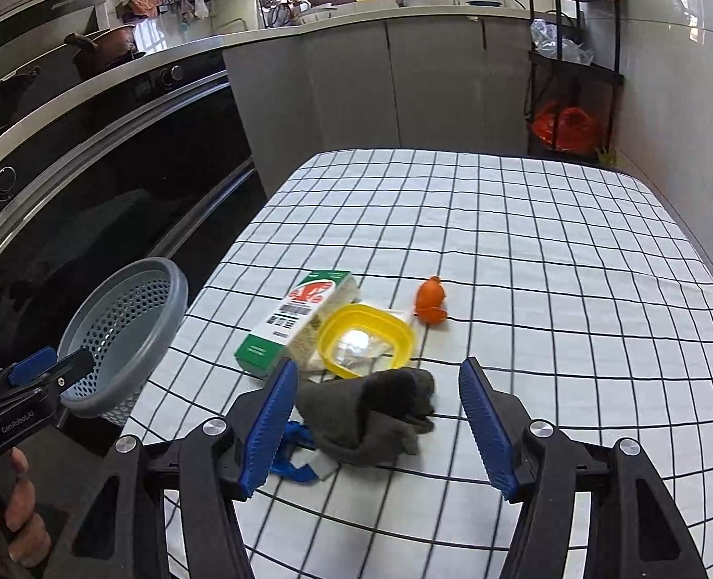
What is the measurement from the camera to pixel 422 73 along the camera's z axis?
985 mm

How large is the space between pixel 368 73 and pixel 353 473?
1288 mm

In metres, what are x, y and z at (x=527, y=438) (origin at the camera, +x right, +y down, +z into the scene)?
(0.044, 0.039, 0.068)

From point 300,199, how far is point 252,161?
53.5 cm

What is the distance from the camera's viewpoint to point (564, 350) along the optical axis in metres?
0.231

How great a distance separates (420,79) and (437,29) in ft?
0.725

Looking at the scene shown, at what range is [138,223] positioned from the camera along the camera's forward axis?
1.835 feet

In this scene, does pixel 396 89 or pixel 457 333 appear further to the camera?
pixel 396 89

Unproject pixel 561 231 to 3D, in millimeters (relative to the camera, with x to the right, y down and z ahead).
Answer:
(258, -74, 340)

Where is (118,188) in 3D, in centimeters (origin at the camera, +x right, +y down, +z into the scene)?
(-48.6, -20.3, 49.2)

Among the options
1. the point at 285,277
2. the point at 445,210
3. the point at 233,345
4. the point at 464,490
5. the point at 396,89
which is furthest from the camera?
the point at 396,89

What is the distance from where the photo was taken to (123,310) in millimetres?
455

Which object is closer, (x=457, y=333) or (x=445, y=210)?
(x=457, y=333)

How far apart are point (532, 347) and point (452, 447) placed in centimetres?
11.3

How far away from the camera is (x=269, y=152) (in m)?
0.978

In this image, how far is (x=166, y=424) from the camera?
24.8 centimetres

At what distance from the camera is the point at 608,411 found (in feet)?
0.595

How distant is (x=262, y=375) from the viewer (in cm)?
24.1

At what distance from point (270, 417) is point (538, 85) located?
1275 millimetres

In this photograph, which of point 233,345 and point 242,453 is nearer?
point 242,453

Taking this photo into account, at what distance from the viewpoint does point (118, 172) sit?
1.586 ft

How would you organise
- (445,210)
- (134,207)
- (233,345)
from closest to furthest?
1. (233,345)
2. (445,210)
3. (134,207)

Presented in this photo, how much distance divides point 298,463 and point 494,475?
0.180 m
